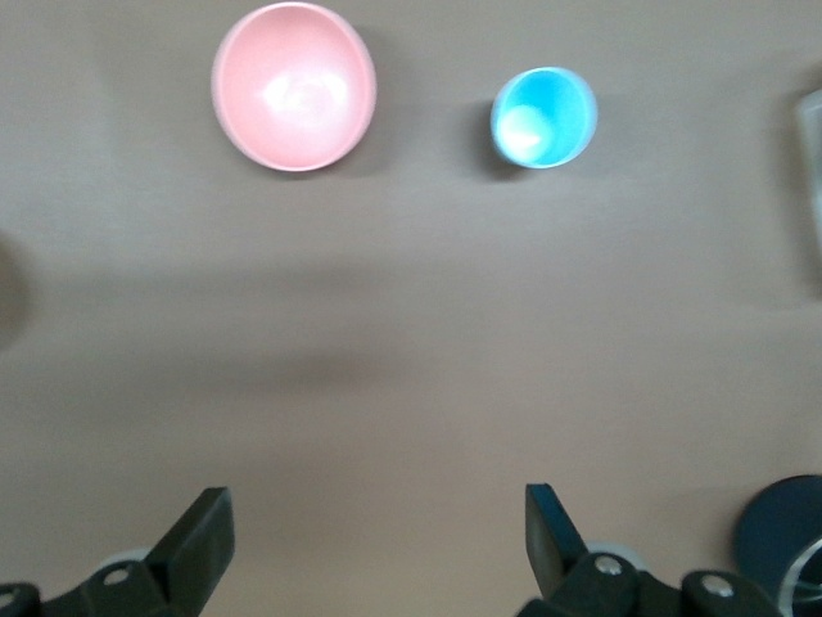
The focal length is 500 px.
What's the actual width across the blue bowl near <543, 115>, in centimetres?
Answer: 8.4 centimetres
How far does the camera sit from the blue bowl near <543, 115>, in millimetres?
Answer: 459 millimetres
